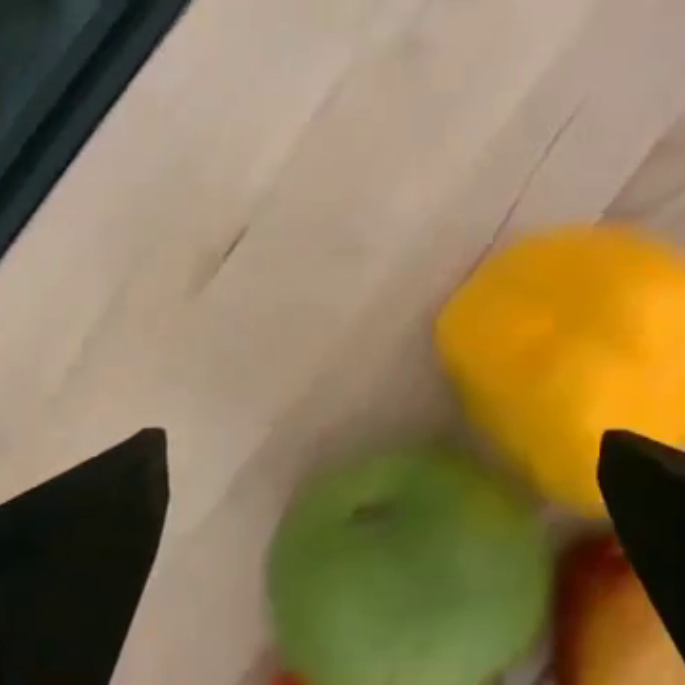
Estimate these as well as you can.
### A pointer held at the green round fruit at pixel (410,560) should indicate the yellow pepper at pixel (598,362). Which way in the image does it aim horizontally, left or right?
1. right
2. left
1

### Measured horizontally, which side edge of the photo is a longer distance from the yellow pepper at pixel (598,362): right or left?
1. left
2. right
1

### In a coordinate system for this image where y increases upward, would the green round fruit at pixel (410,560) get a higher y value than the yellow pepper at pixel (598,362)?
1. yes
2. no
2

